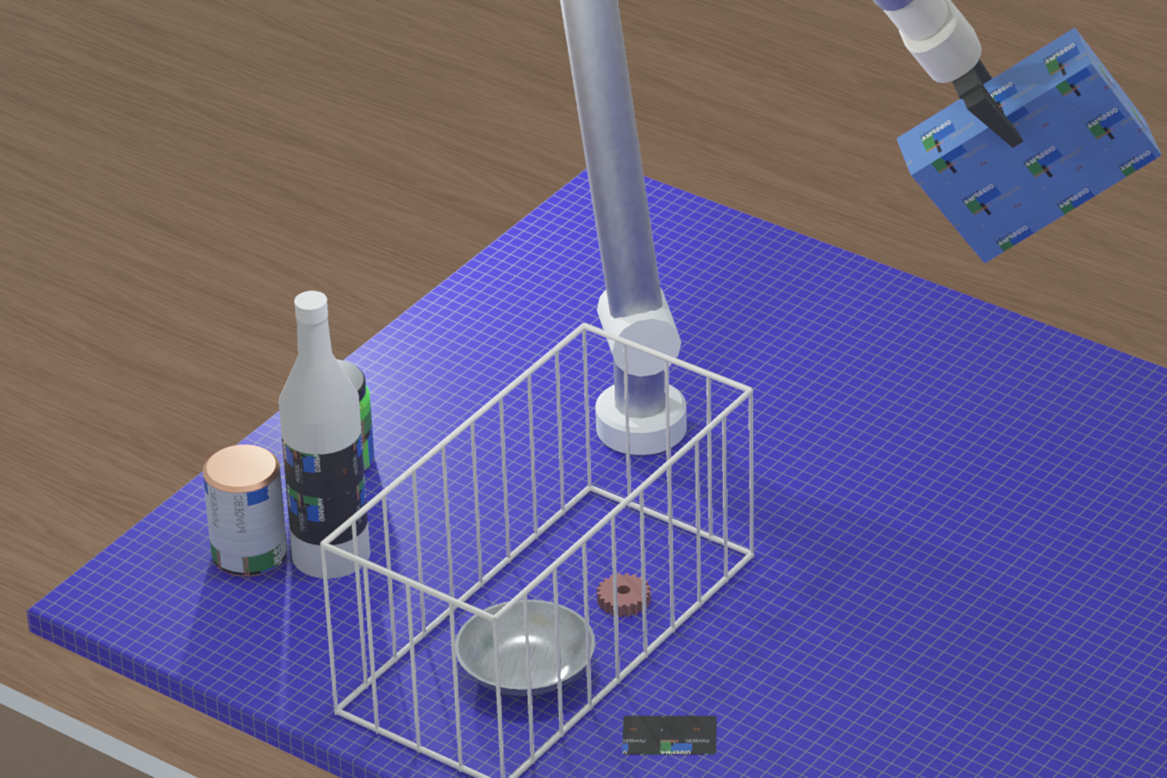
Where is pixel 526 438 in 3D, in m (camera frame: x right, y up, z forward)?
(-0.057, -0.050, 4.341)

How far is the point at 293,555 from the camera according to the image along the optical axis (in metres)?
4.183

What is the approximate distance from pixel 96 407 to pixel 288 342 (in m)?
0.283

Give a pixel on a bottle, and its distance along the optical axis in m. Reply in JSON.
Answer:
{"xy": [322, 448], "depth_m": 4.076}

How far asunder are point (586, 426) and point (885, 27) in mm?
2330

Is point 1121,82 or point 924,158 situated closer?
point 924,158

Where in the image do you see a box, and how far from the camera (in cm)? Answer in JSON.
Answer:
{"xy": [1051, 158], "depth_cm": 422.1}

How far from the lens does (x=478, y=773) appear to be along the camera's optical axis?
3.922 m

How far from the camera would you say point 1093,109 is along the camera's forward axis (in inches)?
164.93

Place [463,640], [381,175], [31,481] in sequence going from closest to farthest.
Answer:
[463,640] < [31,481] < [381,175]

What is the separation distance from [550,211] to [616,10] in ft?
2.156

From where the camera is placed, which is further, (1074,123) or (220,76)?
(220,76)

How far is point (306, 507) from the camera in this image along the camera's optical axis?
13.525ft

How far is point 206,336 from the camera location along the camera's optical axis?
584.2cm

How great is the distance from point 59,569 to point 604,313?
4.561 feet

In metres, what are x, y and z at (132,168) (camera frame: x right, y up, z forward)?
(-0.645, 0.315, 6.182)

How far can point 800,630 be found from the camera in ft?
13.398

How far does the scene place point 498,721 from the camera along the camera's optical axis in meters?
3.864

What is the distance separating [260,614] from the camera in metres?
4.127
